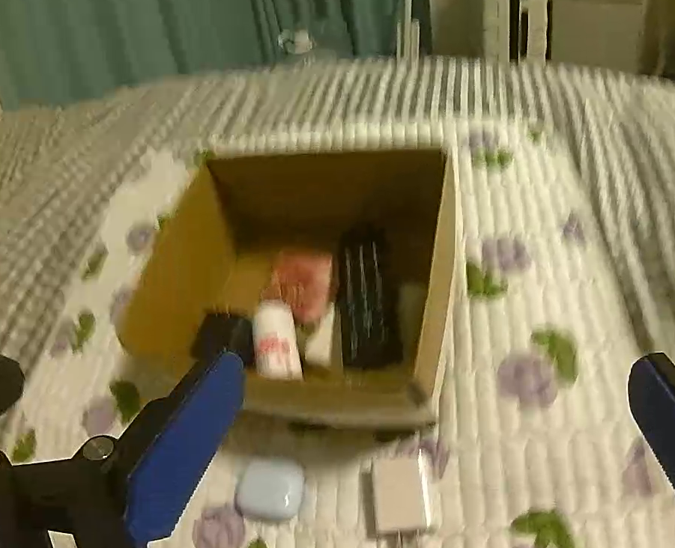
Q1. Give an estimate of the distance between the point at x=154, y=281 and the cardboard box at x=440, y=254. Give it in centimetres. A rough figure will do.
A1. Approx. 22 centimeters

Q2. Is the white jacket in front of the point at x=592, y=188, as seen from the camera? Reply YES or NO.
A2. I don't see a white jacket.

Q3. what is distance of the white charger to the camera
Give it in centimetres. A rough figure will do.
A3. Approx. 28 centimeters

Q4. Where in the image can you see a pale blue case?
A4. x=269, y=492

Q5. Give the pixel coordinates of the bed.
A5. x=589, y=314

